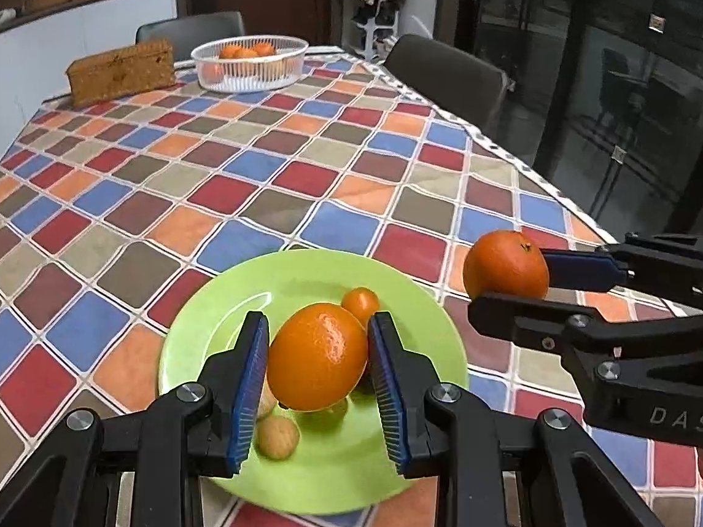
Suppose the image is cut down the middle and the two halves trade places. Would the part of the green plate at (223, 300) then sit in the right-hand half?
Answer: yes
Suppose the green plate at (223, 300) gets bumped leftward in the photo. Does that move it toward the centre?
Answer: no
